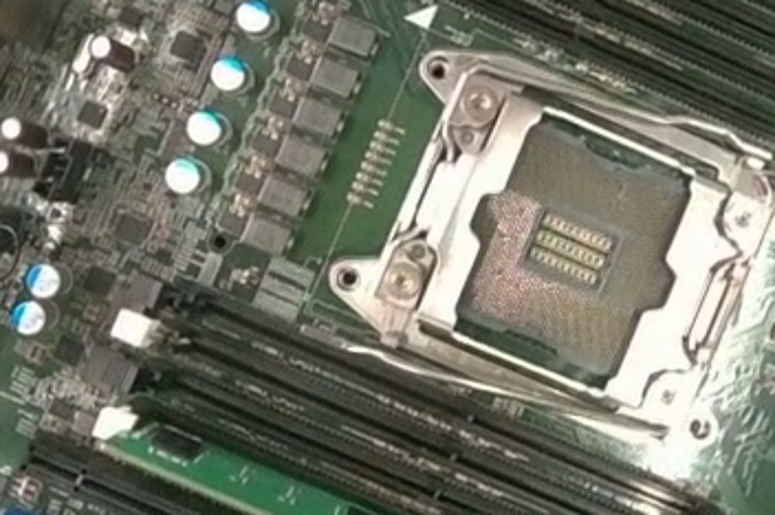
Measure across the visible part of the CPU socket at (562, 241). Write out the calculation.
Real span ~ 8.4 cm
Edge pixels: (417, 177), (731, 316)
Span in pixels = sqrt((731 - 417)**2 + (316 - 177)**2) = 343 px
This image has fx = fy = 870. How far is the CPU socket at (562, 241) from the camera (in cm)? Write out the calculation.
Distance from the camera = focal length * real span / span in pixels = 870 * 8.4 / 343 = 21.3 cm
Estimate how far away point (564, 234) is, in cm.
21.4
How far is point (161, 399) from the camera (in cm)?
21.2
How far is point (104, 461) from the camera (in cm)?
21.0
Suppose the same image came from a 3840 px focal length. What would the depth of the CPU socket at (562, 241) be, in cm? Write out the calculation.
Distance from the camera = focal length * real span / span in pixels = 3840 * 8.4 / 343 = 94.0 cm
